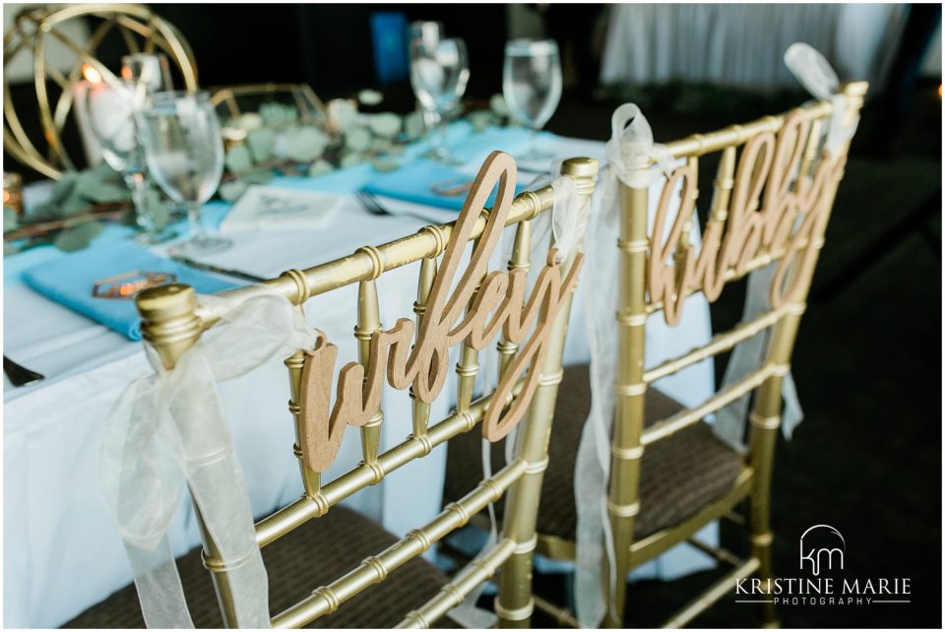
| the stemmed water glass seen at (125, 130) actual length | 0.22 m. |
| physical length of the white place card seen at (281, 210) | 0.14 m. |
